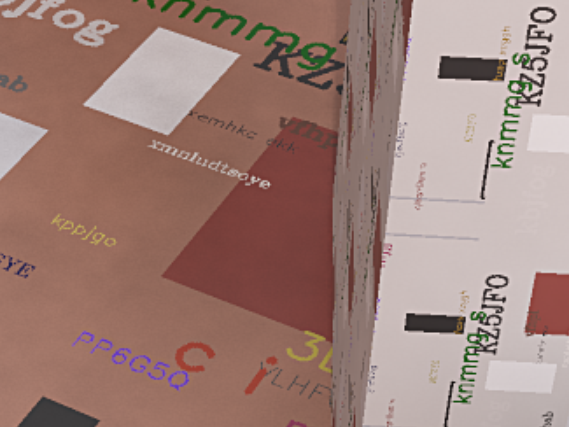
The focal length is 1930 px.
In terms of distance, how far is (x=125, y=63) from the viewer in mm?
734

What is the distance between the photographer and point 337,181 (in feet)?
2.144

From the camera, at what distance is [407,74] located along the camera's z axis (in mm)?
388

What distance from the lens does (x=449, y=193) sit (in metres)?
0.409

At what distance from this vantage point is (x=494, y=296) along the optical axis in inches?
16.84

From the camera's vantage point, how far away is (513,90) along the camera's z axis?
390 millimetres

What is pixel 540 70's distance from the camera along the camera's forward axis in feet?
1.270

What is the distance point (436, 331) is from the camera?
0.435 meters
